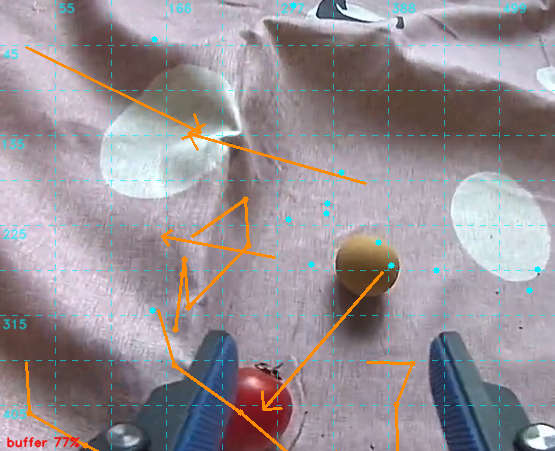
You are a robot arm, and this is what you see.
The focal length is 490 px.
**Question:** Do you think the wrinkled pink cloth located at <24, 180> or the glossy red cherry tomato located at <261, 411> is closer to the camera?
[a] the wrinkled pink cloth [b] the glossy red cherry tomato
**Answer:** [b]

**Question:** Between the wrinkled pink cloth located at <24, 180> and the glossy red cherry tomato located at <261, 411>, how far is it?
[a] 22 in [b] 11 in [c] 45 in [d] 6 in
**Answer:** [d]

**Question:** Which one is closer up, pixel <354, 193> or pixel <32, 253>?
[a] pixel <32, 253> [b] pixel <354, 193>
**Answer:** [a]

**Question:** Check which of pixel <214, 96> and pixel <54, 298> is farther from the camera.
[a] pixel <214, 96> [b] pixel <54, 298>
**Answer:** [a]

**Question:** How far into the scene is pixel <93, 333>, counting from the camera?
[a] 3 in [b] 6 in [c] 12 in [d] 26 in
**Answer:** [b]

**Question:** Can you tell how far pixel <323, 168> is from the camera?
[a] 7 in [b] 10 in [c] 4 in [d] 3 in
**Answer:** [b]

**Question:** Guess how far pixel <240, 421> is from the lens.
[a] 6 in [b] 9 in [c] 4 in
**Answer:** [a]

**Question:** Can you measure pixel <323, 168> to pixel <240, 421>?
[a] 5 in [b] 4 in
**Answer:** [a]

